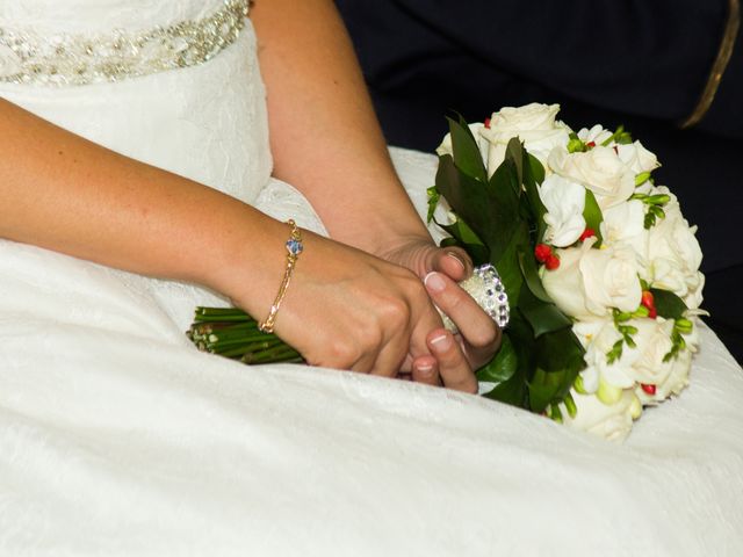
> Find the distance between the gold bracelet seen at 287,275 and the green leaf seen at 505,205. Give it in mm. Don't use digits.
one hundred thirty-three millimetres
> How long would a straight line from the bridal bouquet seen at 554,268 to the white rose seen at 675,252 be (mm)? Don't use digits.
seventy millimetres
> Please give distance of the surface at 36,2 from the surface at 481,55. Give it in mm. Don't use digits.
four hundred sixty-three millimetres
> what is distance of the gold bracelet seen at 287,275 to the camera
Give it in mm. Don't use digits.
nine hundred seventy-five millimetres
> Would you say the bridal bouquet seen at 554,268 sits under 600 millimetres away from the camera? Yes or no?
no
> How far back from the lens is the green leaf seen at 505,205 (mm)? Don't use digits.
one thousand millimetres
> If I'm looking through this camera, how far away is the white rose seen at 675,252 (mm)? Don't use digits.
nine hundred eighty-five millimetres
